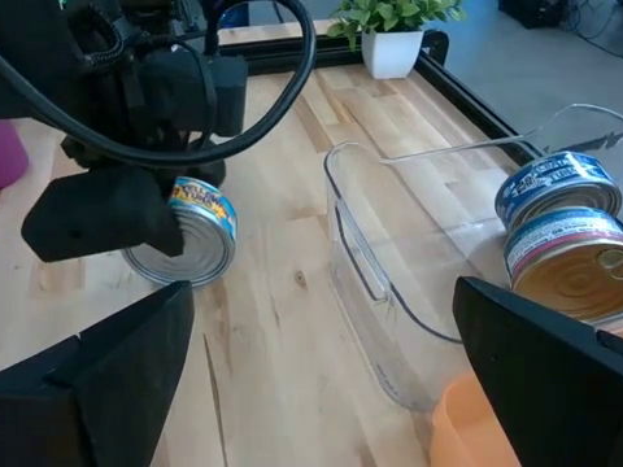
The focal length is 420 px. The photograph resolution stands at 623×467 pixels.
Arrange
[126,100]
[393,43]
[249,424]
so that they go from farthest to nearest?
1. [393,43]
2. [249,424]
3. [126,100]

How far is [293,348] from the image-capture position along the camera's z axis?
0.30 m

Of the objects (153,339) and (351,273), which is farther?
(351,273)

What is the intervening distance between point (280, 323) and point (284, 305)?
0.02 m

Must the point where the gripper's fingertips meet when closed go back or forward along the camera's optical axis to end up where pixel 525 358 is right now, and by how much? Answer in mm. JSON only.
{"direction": "back", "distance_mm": 28}

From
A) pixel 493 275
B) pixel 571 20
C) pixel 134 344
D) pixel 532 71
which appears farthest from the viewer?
pixel 571 20

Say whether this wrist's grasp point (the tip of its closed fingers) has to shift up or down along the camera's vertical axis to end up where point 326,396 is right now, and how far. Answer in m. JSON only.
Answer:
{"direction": "down", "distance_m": 0.091}

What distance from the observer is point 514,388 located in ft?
0.28

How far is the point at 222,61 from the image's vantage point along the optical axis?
24.2 centimetres

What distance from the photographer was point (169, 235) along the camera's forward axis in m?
0.28

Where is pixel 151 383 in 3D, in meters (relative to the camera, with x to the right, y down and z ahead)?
(-0.031, 0.029, 0.080)

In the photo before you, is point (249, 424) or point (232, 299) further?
point (232, 299)

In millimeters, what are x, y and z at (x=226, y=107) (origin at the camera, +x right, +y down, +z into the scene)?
(-48, -71, 236)

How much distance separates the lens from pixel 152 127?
23.2cm

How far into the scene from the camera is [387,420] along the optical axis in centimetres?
27.3

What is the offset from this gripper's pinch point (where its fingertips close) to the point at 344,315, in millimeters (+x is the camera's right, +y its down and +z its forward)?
(19, 46, 217)

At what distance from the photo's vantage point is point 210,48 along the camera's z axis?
26.9cm

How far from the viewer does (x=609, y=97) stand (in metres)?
2.40

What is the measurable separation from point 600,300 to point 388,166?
233 millimetres

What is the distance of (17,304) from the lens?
31.9cm

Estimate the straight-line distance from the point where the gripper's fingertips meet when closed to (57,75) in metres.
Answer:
0.13

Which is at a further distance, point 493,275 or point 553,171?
point 493,275

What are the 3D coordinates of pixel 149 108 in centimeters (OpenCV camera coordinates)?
(-8.9, -6.9, 22.8)

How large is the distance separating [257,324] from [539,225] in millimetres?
213

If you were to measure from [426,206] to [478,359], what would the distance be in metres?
0.33

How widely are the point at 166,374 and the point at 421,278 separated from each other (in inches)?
11.59

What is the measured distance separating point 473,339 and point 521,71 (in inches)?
116.47
